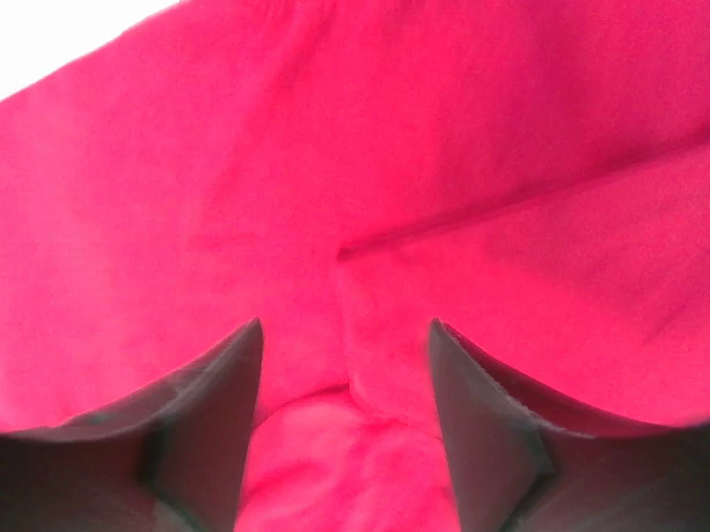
<question>What's the camera's distance to point x=264, y=497?
Options: 26cm | 13cm | 6cm</question>
<answer>26cm</answer>
<question>ok so point x=16, y=518 and point x=424, y=206, which one is further away from the camera in this shot
Options: point x=424, y=206 | point x=16, y=518</question>
<answer>point x=424, y=206</answer>
<question>Work out how far point x=409, y=123 is from point x=16, y=518.
Options: 16cm | 10cm</question>
<answer>16cm</answer>
<question>Could you check which is nearer to the camera, point x=409, y=123 or point x=138, y=344?
Options: point x=409, y=123 | point x=138, y=344</question>
<answer>point x=409, y=123</answer>
<question>distance from camera to point x=645, y=414?
Options: 27cm | 11cm | 17cm</question>
<answer>17cm</answer>
